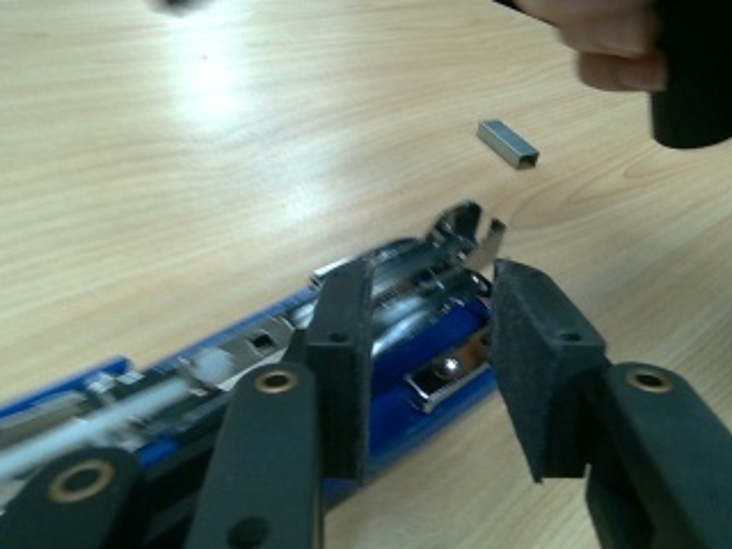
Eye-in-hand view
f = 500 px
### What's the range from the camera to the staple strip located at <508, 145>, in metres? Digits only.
0.242

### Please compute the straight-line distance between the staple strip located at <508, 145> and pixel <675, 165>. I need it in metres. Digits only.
0.098

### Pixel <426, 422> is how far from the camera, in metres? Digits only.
0.125

